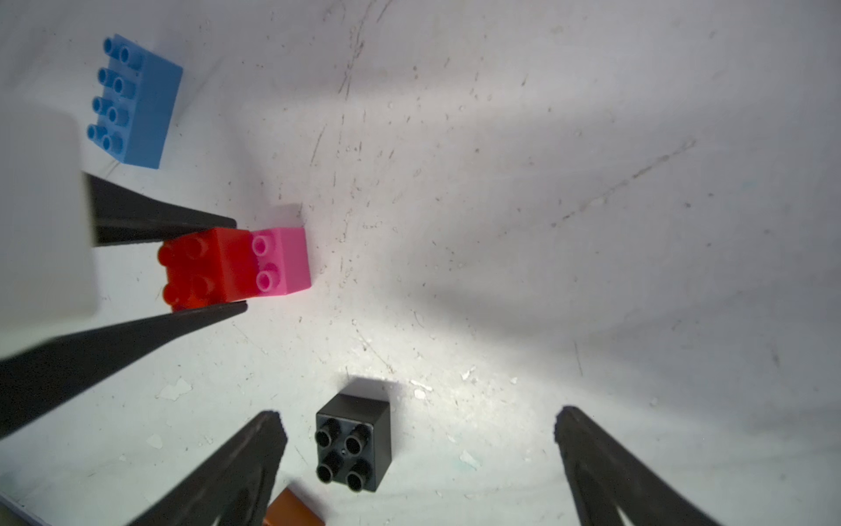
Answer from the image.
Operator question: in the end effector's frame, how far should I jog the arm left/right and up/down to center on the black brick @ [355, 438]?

Left 2.8 centimetres, then down 3.9 centimetres

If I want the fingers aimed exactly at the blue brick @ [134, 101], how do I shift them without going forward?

Left 16.5 centimetres, then up 8.7 centimetres

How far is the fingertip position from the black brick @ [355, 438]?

5.3 centimetres

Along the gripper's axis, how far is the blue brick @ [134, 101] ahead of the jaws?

12.7 centimetres

